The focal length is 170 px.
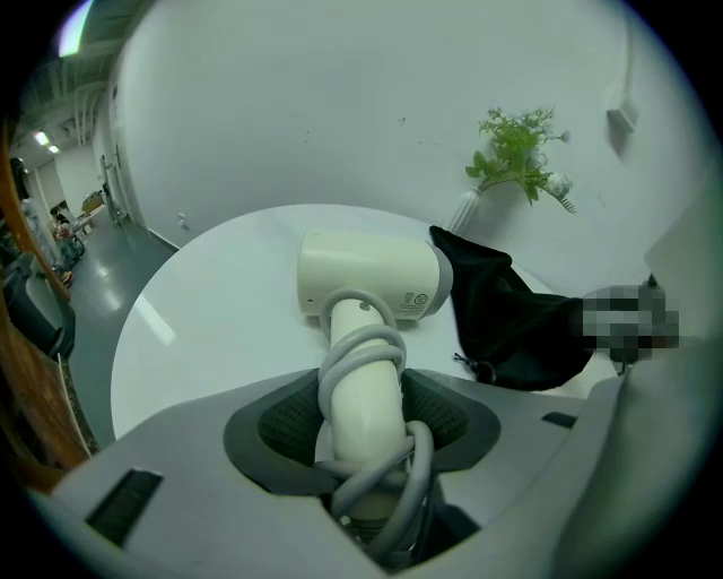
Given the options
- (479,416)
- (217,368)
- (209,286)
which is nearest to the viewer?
(479,416)

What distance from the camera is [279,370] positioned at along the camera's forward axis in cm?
12.2

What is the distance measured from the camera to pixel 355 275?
108 mm

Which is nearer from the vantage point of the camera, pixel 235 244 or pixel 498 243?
pixel 235 244

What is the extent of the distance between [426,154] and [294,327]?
1.483ft

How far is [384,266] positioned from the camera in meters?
0.110

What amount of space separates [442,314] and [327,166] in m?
0.476

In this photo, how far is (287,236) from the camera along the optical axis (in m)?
0.244

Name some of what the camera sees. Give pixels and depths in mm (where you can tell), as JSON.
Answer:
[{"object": "grey cord", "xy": [418, 464]}, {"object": "small label", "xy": [418, 301], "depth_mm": 119}]

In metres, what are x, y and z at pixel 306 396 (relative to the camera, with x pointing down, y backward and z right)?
(0.050, -0.071, -0.026)

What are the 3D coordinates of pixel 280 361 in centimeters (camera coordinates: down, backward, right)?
(6.0, -12.8, -6.7)

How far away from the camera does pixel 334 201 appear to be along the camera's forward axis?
47.4 cm

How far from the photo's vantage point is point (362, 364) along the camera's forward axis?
7.6 cm

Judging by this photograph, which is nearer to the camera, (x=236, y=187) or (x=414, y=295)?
(x=414, y=295)

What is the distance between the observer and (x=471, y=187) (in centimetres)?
31.2

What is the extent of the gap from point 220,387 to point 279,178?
0.597 m

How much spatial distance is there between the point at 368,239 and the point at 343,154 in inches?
16.55

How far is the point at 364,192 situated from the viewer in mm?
433
